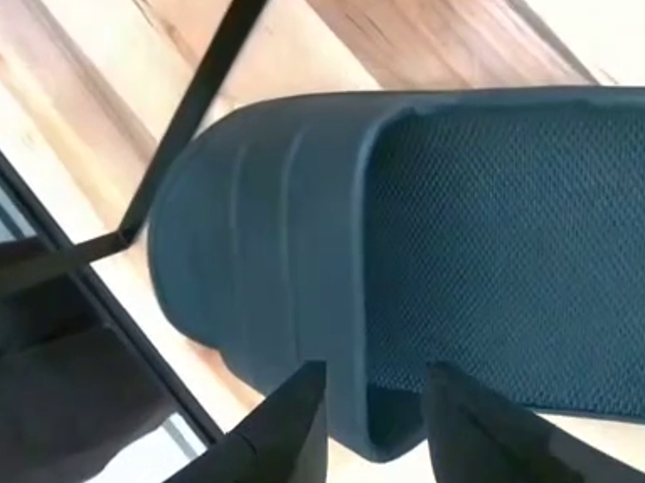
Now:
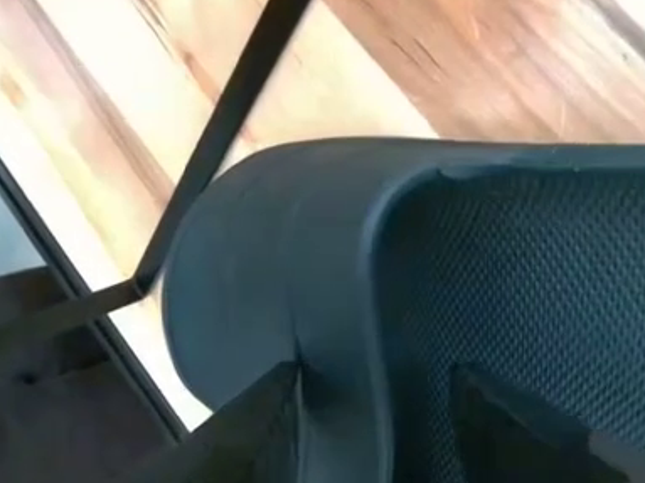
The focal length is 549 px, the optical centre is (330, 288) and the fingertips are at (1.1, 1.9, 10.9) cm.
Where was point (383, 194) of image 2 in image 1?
[370, 129]
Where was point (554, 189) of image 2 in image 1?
[490, 119]
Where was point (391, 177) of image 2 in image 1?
[375, 115]
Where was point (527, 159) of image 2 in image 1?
[468, 99]
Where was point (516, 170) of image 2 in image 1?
[461, 107]
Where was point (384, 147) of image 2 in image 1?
[353, 96]
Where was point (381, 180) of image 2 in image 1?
[367, 118]
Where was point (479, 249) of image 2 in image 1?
[438, 171]
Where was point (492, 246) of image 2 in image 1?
[448, 167]
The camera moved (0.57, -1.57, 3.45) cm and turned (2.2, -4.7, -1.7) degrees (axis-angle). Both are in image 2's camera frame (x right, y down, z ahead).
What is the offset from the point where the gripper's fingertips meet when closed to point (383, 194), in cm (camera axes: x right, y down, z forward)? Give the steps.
Same point in image 1: (370, 129)
Lens distortion: small
Corrected for the turn = (370, 129) rotated by (-2.2, 4.7, 1.7) degrees = (419, 152)
Disparity in y = 152 - 194 = -42 px
Pixels from centre = 152 - 288 = -136 px
Depth = (focal length * move down - pixels from centre * move ahead) / disparity = (549 * (-1.57) - (-136) * 3.45) / (-42) = (-861.93 - (-469.2)) / (-42) = -392.73 / (-42) = 9.4 cm
Right of the camera = (x - centre x) * depth / focal length = (383 - 330) * 9.4 / 549 = 0.9 cm
Down from the camera = (y - centre y) * depth / focal length = (194 - 288) * 9.4 / 549 = -1.6 cm
From the fingertips = (right, down, depth) - fingertips = (0.9, -1.6, 9.4) - (1.1, 1.9, 10.9) = (-0.2, -3.5, -1.5) cm
Between the fingers? no
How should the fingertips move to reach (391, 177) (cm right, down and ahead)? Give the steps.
Same point in image 1: (375, 115)
Lens distortion: small
Corrected for the turn = (375, 115) rotated by (-2.2, 4.7, 1.7) degrees = (425, 138)
Disparity in y = 138 - 177 = -39 px
Pixels from centre = 138 - 288 = -150 px
Depth = (focal length * move down - pixels from centre * move ahead) / disparity = (549 * (-1.57) - (-150) * 3.45) / (-39) = (-861.93 - (-517.5)) / (-39) = -344.43 / (-39) = 8.8 cm
Right of the camera = (x - centre x) * depth / focal length = (391 - 330) * 8.8 / 549 = 1.0 cm
Down from the camera = (y - centre y) * depth / focal length = (177 - 288) * 8.8 / 549 = -1.8 cm
From the fingertips = (right, down, depth) - fingertips = (1.0, -1.8, 8.8) - (1.1, 1.9, 10.9) = (-0.1, -3.7, -2.1) cm
Between the fingers? no
